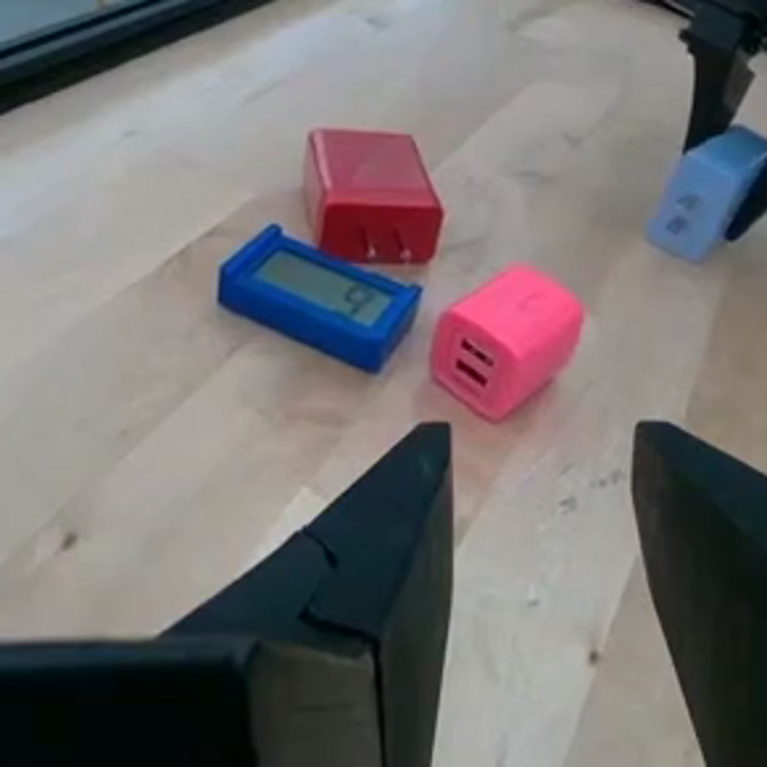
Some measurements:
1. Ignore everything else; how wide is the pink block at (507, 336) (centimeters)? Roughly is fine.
Around 5 cm across.
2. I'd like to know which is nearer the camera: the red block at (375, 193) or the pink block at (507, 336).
The pink block is closest.
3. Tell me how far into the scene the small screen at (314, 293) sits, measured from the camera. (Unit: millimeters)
295 mm or so.
